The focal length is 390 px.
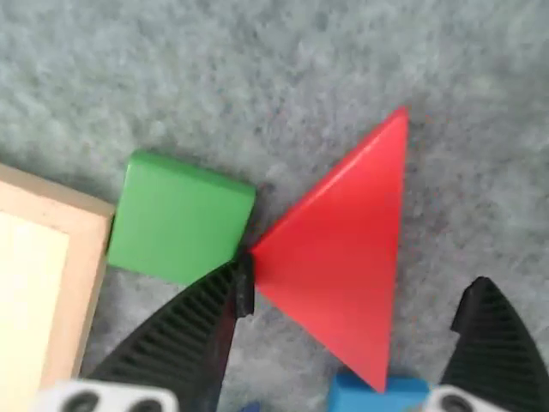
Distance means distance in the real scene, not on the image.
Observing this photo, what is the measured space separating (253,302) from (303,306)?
17 millimetres

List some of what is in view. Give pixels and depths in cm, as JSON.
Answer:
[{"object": "red triangle", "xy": [342, 249], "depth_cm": 11.5}, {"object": "green square", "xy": [180, 218], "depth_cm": 11.1}]

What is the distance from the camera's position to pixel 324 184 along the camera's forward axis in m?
0.108

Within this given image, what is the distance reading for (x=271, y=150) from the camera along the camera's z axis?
11.2 centimetres

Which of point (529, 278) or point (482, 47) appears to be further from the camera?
point (529, 278)

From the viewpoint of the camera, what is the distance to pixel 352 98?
0.346ft

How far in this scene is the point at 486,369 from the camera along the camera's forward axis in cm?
8.3

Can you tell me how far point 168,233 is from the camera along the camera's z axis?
4.44 inches

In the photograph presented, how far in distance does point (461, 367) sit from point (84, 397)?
0.077 meters

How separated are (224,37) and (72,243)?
0.237 feet

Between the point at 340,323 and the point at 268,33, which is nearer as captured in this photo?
the point at 268,33

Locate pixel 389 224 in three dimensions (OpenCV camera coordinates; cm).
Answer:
(3.1, 0.5, 11.0)

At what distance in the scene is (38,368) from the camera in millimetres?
140

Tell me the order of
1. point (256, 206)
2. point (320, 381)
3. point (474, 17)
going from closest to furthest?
point (474, 17)
point (256, 206)
point (320, 381)

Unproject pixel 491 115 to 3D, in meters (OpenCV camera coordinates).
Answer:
(0.058, -0.025, 0.107)

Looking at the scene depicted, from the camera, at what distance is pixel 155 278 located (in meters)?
0.130

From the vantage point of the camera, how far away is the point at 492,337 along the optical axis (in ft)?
0.302

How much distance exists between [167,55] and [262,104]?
27mm
